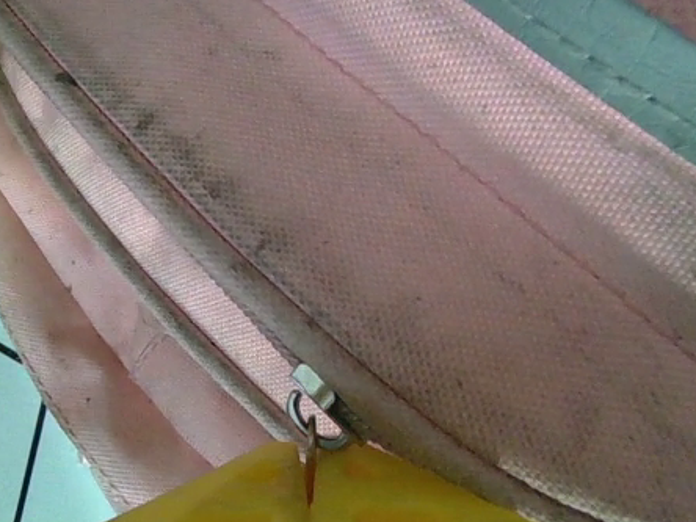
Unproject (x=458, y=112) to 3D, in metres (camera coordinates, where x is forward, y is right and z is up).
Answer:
(0.105, 0.018, 0.025)

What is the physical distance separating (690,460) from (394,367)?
0.041 meters

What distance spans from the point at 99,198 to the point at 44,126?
0.021m

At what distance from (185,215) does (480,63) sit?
55 mm

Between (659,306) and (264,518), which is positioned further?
(659,306)

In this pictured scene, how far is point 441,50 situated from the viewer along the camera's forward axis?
0.105 meters

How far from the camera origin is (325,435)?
0.092m

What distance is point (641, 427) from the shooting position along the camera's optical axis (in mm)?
89

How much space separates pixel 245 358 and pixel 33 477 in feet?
0.651

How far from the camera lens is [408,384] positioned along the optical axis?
9.0 centimetres

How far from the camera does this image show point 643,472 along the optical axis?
0.086 m

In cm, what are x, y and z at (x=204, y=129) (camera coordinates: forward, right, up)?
(10.4, -2.5, 2.3)

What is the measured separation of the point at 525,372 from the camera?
9.1cm

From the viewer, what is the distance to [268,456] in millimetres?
84

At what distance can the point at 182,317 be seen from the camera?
4.41 inches

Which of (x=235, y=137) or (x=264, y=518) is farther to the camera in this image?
(x=235, y=137)

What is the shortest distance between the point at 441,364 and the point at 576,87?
4.9cm

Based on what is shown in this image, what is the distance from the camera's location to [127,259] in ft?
0.384

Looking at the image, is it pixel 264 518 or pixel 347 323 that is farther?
pixel 347 323

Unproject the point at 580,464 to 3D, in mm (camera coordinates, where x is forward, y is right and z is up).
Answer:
(86, 31, -27)

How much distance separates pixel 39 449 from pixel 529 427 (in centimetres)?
22.9
